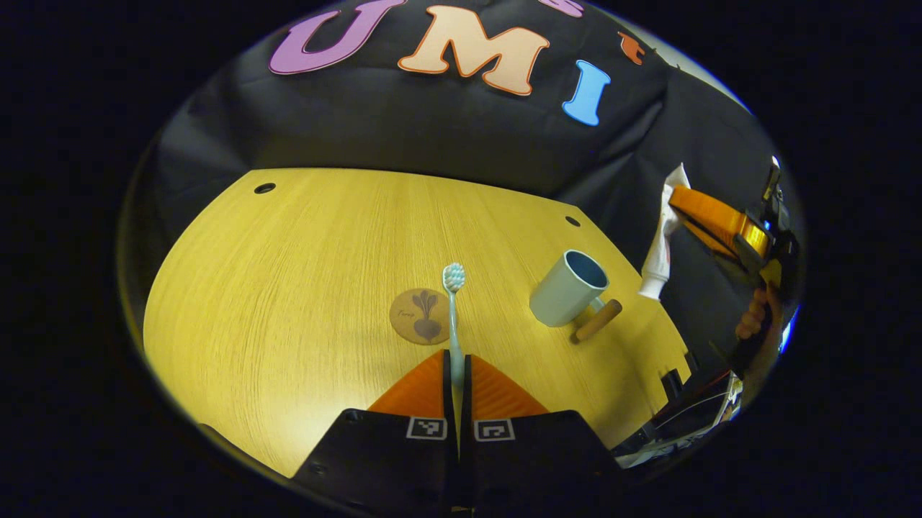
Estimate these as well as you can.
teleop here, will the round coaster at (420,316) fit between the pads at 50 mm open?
no
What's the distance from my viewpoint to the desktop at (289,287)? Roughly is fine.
226 mm
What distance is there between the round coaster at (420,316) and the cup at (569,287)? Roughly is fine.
183 mm
